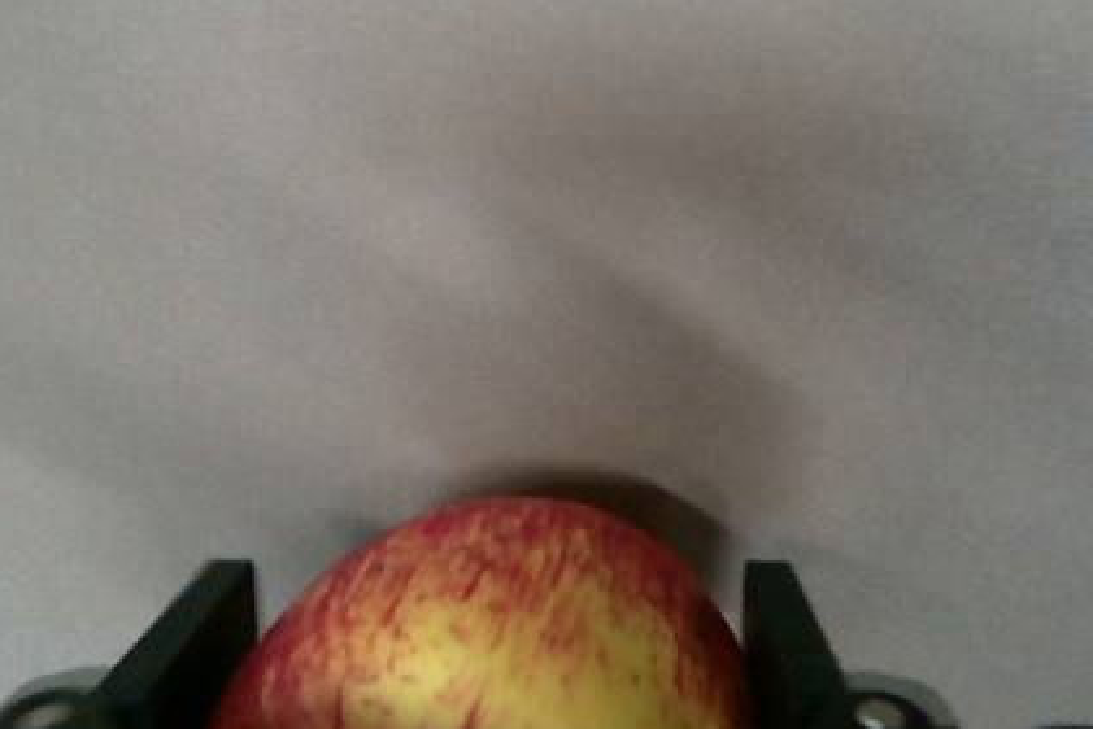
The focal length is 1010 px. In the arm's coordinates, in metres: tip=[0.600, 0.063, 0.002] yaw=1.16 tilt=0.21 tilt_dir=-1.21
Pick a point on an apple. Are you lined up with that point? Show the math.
Apple: pixel (510, 681)
Going straight down, the gripper lands at: (505, 609)
Gap right in the picture ≈ 0.012 m
Gap up in the picture ≈ 0.025 m, after correcting for the viewing angle (in raw pixels, the point is below the landing spot)
Picture right, in the arm's axes = (cos(yaw), sin(yaw)) = (cos(1.16), sin(1.16)) = (0.399, 0.917)
Picture up, in the arm's axes = (-sin(yaw), cos(yaw)) = (-0.917, 0.399)
Move = gap right * picture right + gap up * picture up = 0.012 * (0.399, 0.917) + 0.025 * (-0.917, 0.399) = (-0.018, 0.021) m
Target = tip + move = (0.600, 0.063) + (-0.018, 0.021) = (0.582, 0.084) m
Distance to move = sqrt((-0.018)^2 + 0.021^2) = 0.028 m
Lined up (within 0.02 m)? 0.028 >= 0.02, so no
